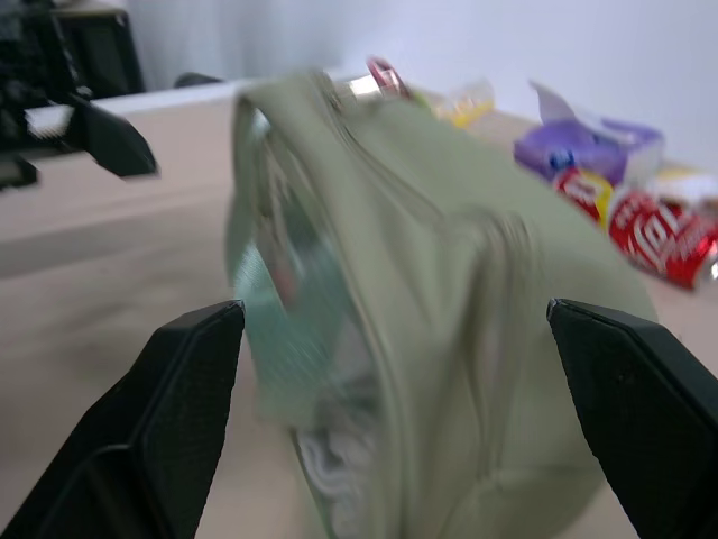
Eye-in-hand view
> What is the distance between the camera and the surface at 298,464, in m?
Somewhere near 0.226 m.
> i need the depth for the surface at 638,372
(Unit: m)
Somewhere near 0.071 m.
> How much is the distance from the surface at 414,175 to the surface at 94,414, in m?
My estimate is 0.105 m.
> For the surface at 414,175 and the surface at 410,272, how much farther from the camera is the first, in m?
Around 0.030 m deeper.
